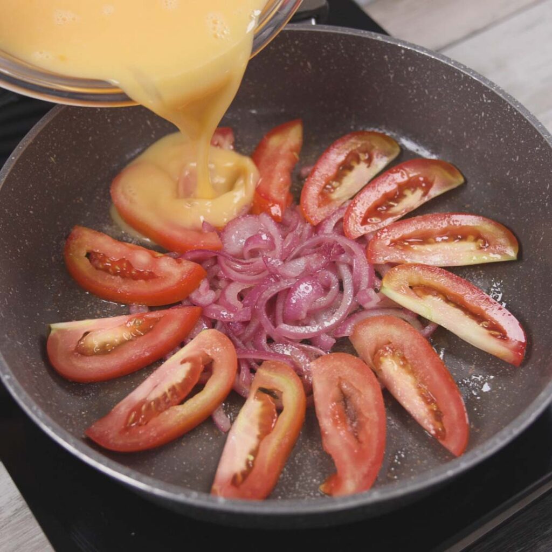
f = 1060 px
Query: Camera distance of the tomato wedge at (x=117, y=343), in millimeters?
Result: 443
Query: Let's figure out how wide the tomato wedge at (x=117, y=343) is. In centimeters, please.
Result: 2.4
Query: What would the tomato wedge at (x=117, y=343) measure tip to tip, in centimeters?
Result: 6.4
